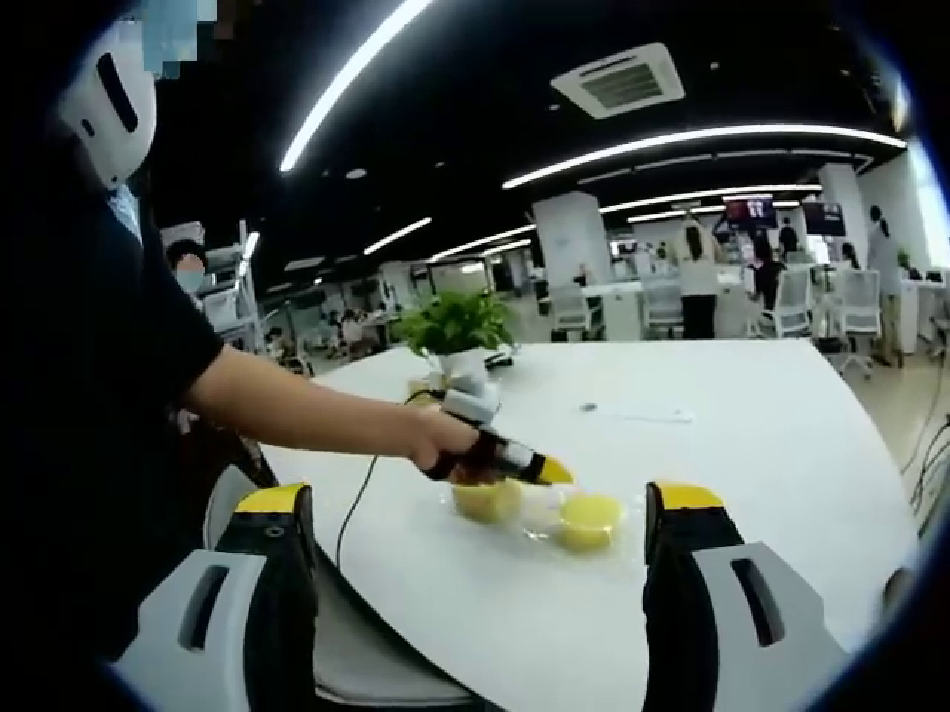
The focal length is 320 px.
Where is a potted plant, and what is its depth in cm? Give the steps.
Position in the image: (460, 325)
Edges: (436, 355), (489, 293)
Span in pixels = sqrt((489 - 436)^2 + (355 - 293)^2) = 82 px
Physical span: about 25.5 cm
Distance from the camera = focal length * physical span / span in pixels = 320 * 25.5 / 82 = 99.5 cm
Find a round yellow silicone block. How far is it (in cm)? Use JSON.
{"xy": [591, 518], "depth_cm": 32.7}
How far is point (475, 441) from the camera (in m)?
0.344
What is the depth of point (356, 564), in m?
0.341
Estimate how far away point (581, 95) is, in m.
1.816
